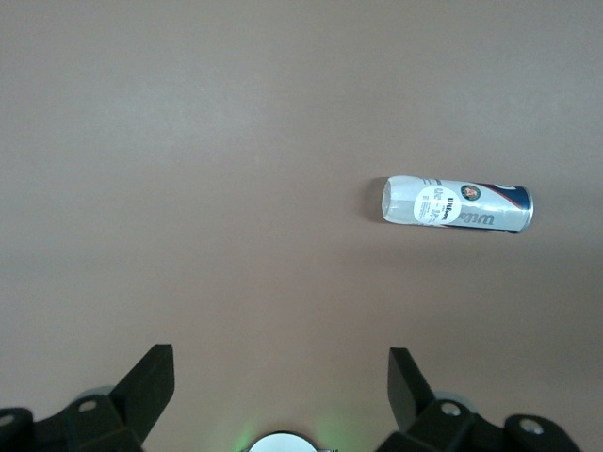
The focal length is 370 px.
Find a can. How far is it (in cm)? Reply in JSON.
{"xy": [419, 201], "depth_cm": 53.7}
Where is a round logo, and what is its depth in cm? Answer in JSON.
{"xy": [469, 192], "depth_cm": 54.0}
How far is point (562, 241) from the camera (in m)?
0.621
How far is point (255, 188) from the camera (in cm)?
61.1
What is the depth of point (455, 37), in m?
0.555
